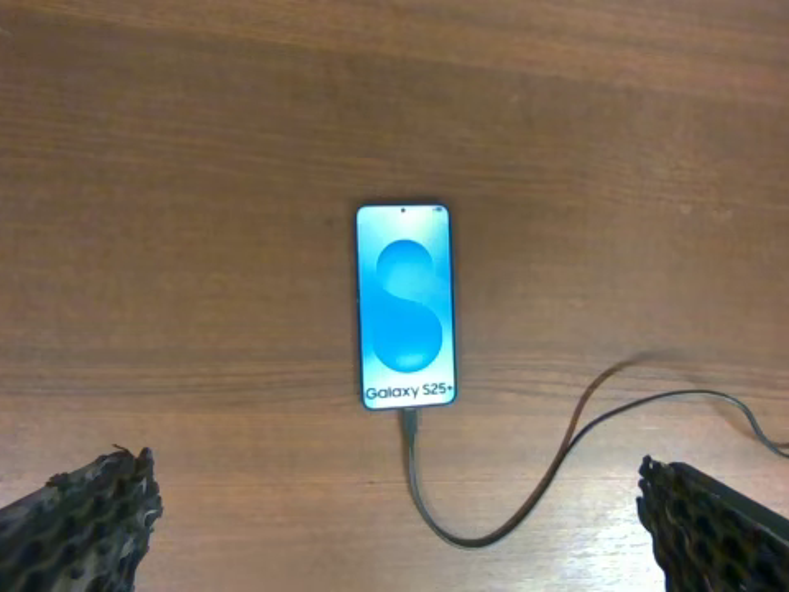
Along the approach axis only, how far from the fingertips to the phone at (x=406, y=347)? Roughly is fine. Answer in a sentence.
Moving straight along its axis, the tool tip reaches the level of the phone at (x=406, y=347) after 11 inches.

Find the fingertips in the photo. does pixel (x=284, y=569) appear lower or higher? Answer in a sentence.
Pixel (x=284, y=569) is lower in the photo.

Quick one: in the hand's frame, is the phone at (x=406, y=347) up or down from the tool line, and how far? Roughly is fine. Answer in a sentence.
For the arm to point straight at the phone at (x=406, y=347), its up/down shift in the gripper's own frame is 6 inches down.

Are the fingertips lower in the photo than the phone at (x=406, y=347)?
Yes.

